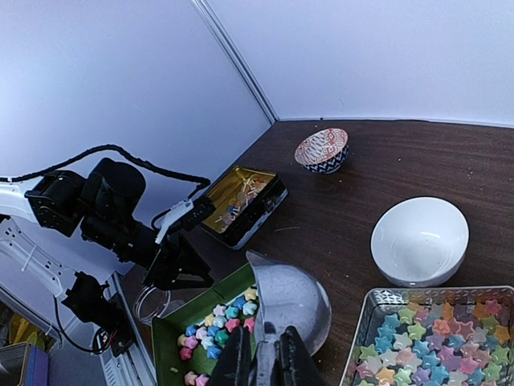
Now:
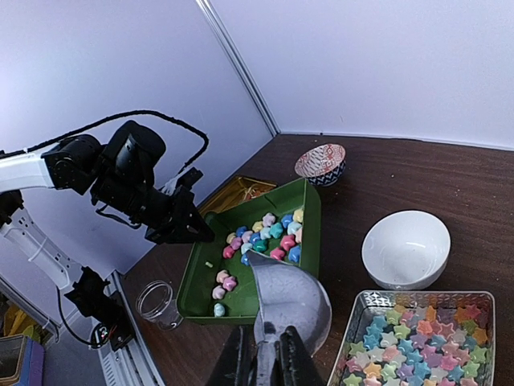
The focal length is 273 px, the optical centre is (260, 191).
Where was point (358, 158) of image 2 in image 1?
[361, 141]
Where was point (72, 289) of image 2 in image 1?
[66, 296]
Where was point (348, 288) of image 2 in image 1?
[357, 284]
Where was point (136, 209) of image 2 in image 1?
moved
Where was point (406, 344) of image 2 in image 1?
[422, 346]
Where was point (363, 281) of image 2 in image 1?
[373, 277]
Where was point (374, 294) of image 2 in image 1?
[385, 292]
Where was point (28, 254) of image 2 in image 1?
[21, 261]
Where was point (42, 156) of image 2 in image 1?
moved
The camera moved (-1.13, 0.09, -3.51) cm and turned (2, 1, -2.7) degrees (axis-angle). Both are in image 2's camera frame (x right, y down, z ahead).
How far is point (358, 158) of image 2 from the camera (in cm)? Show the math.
Same point in image 1: (361, 141)
Lens distortion: too large to triangulate
Depth by eye ~ 60.8 cm
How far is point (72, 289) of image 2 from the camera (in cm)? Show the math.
Same point in image 1: (66, 296)
Lens distortion: too large to triangulate
Depth by eye ~ 43.9 cm
